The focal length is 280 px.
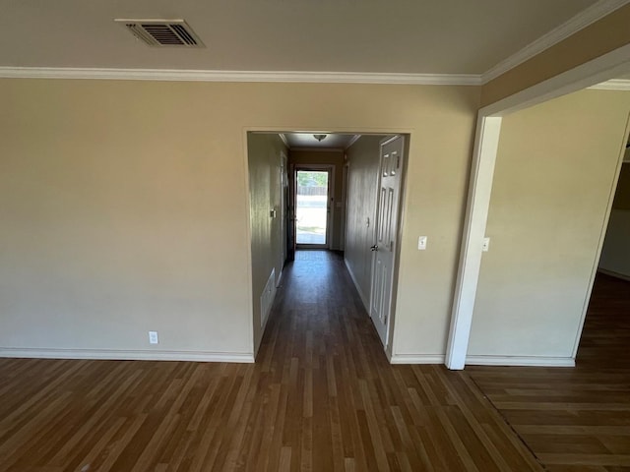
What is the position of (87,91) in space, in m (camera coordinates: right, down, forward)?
(-1.77, -1.12, 2.21)

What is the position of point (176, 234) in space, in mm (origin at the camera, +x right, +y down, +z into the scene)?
(-1181, -13, 2432)

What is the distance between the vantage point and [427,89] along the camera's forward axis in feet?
7.31

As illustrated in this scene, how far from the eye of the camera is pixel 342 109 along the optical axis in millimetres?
2248

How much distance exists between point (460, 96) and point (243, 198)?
1.91 metres

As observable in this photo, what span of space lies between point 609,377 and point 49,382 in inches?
191

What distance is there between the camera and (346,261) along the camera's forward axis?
5992 mm

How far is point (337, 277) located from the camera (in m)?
5.14

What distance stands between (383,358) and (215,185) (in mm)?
2232

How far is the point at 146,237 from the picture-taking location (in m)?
2.43

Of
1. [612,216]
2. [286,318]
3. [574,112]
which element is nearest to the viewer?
[574,112]

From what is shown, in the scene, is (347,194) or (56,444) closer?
(56,444)

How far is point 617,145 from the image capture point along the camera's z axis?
7.52 ft

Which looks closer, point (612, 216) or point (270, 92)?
point (270, 92)

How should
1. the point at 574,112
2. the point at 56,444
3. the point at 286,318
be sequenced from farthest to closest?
the point at 286,318 → the point at 574,112 → the point at 56,444

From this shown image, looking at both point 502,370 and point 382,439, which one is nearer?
point 382,439

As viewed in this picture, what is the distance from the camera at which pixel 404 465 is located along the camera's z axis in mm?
1719

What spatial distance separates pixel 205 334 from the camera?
262 centimetres

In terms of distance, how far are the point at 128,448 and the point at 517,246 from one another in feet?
10.7

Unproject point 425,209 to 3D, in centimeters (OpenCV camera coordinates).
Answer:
(93, -22, 240)

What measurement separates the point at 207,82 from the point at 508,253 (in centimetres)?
288

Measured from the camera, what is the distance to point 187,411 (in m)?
2.09

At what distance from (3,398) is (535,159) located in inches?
180
